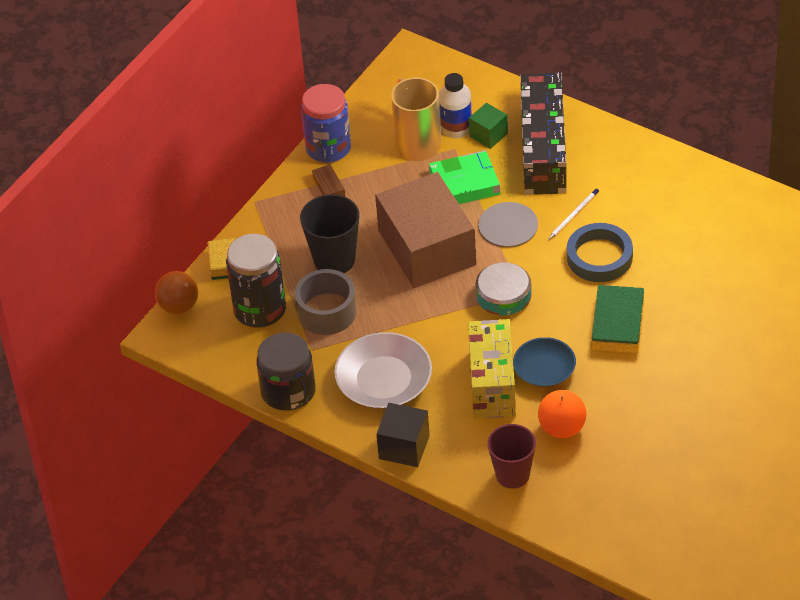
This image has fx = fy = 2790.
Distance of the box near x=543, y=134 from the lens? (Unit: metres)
4.40m.
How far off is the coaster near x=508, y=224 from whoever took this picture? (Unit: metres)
4.37m.
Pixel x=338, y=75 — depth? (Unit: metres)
5.93m.
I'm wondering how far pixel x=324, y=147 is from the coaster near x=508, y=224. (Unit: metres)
0.33m.
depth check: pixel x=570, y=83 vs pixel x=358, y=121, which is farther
Pixel x=570, y=83.
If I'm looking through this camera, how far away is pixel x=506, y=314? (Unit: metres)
4.25m.
